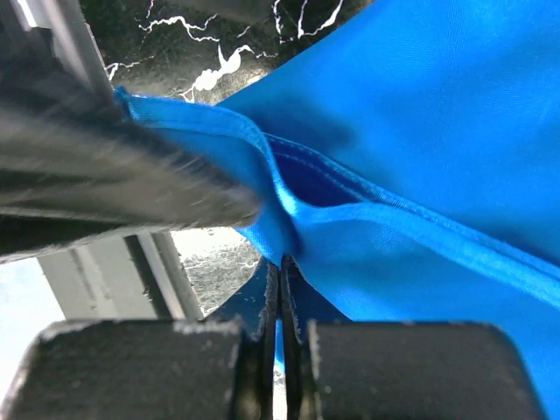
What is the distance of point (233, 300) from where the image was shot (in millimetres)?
91

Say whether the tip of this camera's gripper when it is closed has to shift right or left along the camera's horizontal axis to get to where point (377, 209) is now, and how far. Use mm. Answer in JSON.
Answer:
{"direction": "right", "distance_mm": 36}

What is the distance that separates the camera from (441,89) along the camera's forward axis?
115 mm

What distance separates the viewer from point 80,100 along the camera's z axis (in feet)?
0.169

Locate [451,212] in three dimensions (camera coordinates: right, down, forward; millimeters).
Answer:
(61, -1, 123)

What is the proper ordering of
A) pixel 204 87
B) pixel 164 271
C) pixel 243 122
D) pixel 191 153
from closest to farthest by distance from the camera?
pixel 191 153 < pixel 243 122 < pixel 204 87 < pixel 164 271

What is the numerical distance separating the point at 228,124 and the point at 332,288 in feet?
0.261

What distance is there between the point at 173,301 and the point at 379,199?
0.562 feet

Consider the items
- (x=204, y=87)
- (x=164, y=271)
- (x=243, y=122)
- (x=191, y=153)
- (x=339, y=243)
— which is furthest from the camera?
(x=164, y=271)

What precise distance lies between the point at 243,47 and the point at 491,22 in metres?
0.093

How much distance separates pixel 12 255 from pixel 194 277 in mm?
134

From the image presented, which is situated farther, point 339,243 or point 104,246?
point 104,246

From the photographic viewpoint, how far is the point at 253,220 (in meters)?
0.090

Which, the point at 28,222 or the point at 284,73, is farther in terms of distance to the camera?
the point at 284,73

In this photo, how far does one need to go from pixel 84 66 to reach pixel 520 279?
23.8cm

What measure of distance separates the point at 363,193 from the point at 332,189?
12 mm

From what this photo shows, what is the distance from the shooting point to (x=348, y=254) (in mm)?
138

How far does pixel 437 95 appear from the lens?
116 mm

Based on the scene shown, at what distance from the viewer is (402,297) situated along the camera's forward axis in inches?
5.43

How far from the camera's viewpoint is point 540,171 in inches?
4.36

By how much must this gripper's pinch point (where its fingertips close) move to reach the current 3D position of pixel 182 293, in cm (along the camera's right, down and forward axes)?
(-6.8, 3.6, 8.7)

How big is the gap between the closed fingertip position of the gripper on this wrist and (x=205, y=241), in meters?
0.061

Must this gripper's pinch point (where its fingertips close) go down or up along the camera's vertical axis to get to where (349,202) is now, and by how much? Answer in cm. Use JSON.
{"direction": "up", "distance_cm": 2.4}

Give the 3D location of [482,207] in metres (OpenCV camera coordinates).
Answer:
(0.070, -0.002, 0.120)

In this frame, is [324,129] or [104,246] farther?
[104,246]

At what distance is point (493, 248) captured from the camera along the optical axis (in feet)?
0.395

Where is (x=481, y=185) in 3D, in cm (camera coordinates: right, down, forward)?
(6.9, -1.0, 11.8)
